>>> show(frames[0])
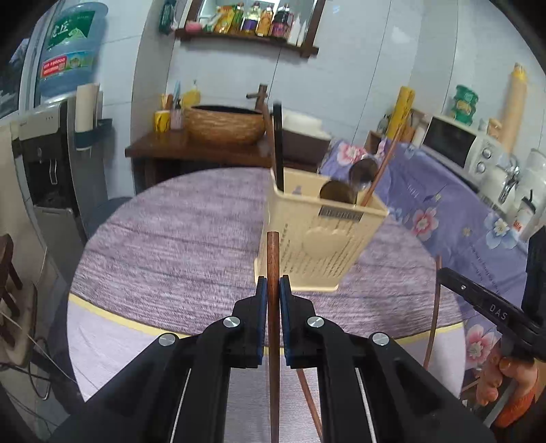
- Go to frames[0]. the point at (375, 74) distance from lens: 93.4 centimetres
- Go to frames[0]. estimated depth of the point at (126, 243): 29.0 centimetres
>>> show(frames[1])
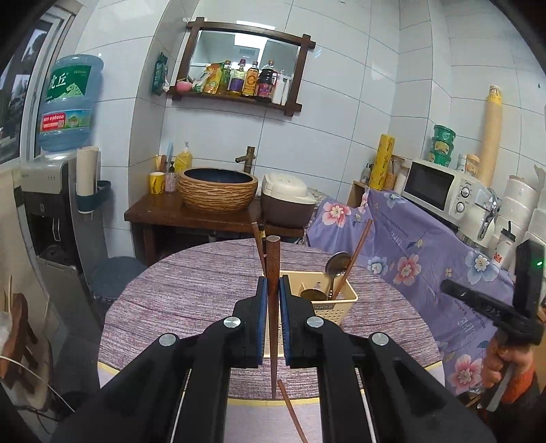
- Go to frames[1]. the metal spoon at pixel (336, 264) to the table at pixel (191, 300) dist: 31.2 centimetres
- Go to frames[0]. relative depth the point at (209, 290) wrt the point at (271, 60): -59.7 centimetres
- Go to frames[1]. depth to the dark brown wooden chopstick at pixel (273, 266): 11.4 centimetres
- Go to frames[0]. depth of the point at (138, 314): 20.8 centimetres
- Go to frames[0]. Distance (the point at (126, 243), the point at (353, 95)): 134.1 centimetres
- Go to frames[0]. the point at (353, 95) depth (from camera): 102.7 centimetres
